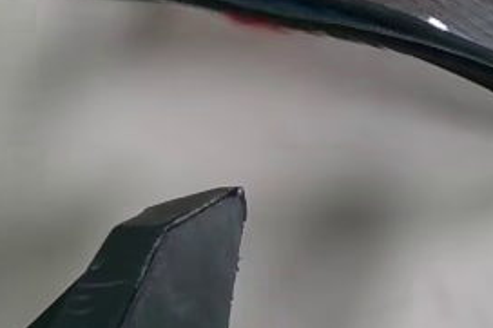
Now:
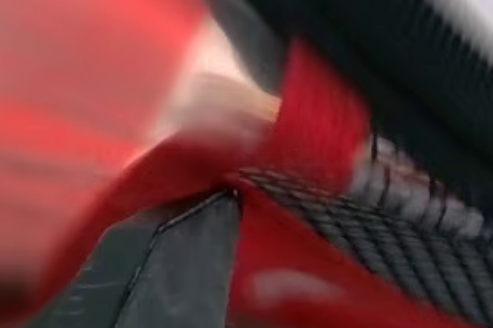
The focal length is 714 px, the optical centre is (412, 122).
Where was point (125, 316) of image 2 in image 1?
on the gripper
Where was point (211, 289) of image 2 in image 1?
on the gripper
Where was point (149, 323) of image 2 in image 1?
on the gripper
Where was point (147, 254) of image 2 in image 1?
on the gripper
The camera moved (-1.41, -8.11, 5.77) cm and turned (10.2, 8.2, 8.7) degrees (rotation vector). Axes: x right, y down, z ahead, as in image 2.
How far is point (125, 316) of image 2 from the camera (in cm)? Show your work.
Same point in image 1: it moves with the camera, so can't triangulate
Depth ~ 6.6 cm
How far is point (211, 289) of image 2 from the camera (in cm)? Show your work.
Same point in image 1: it moves with the camera, so can't triangulate
Depth ~ 8.8 cm
